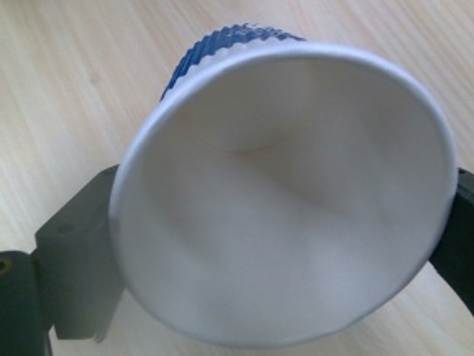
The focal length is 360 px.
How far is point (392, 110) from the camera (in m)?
0.082
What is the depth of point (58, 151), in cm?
18.2
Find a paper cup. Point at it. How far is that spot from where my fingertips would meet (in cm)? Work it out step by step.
Where the fingertips would meet: at (273, 179), depth: about 11.2 cm
Paper cup: at (284, 200), depth: about 12.6 cm
Ahead = object depth - fingertip depth = 12.6 - 11.2 = 1.4 cm
Right of the fingertips: about 0.5 cm
Down from the fingertips: about 0.8 cm
Distance = sqrt(ahead^2 + right^2 + down^2) = sqrt(1.4^2 + 0.5^2 + 0.8^2) = 1.7 cm
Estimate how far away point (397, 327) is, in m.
0.156
